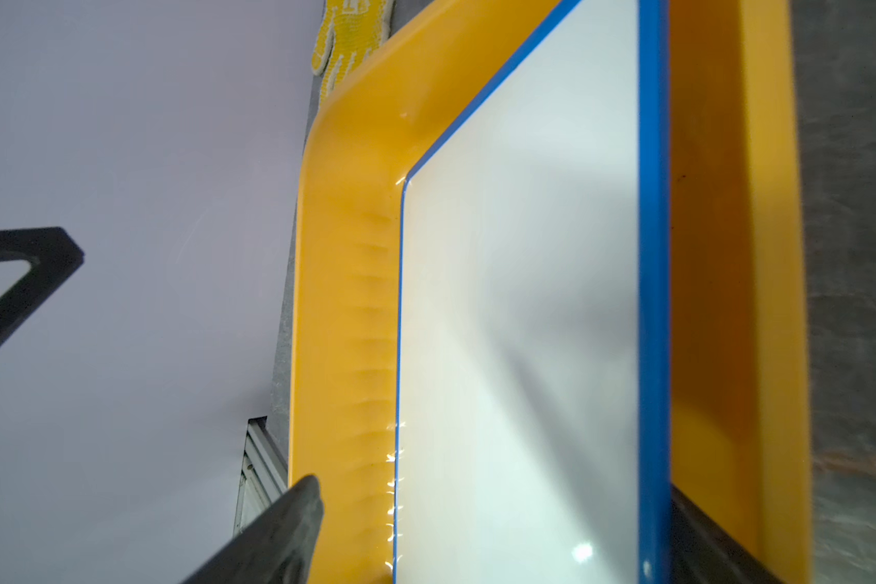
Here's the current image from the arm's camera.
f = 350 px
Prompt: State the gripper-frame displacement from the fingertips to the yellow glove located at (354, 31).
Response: You'd move 0.116 m left, 0.154 m up and 0.324 m forward.

